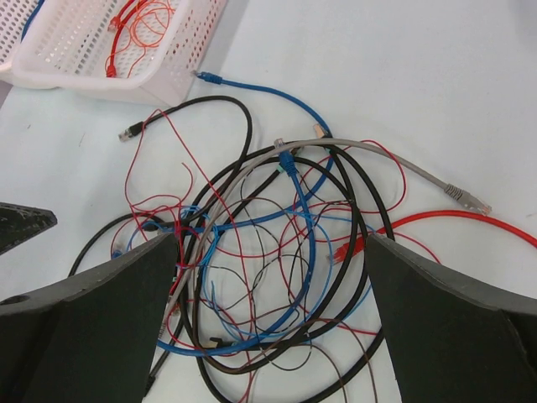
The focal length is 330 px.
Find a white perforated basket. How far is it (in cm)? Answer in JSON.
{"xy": [64, 52], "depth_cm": 49.9}
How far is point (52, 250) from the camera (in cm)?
46.3
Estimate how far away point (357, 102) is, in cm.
38.7
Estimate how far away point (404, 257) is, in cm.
10.9
